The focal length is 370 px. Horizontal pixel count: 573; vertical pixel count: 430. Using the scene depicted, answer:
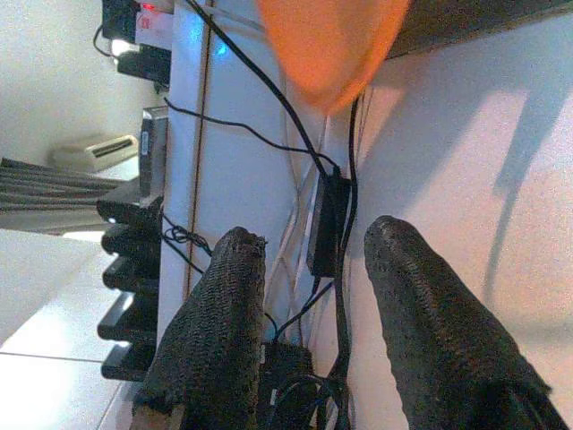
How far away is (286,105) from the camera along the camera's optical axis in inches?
16.27

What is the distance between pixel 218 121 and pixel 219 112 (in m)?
0.01

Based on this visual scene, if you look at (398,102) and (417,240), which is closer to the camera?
(417,240)

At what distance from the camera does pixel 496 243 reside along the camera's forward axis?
0.567ft

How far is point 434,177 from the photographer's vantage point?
0.25 metres

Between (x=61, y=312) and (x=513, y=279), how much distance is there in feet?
3.32

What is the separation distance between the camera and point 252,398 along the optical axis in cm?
6.6

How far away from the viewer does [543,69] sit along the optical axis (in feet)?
0.51

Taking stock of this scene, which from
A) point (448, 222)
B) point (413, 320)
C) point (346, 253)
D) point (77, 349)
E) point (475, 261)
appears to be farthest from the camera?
point (77, 349)

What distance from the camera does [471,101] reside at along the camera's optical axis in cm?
21.1

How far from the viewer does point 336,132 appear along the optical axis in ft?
1.56

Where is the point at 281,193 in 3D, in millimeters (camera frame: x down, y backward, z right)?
(-34, -499, -11)

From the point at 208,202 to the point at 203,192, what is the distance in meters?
0.01

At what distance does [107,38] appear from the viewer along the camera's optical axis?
1.610ft

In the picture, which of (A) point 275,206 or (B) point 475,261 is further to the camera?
(A) point 275,206

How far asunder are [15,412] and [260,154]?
0.65 m

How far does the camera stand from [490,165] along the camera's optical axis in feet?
0.61

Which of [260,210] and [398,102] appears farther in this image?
[260,210]

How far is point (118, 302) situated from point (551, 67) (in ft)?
2.36

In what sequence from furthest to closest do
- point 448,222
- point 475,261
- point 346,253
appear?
point 346,253 → point 448,222 → point 475,261

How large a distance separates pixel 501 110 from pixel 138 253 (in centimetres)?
54.4

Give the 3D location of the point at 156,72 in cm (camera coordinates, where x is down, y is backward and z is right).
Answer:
(-20.2, -49.2, -18.3)

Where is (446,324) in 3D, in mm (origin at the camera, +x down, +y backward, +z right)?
(19, -64, 28)
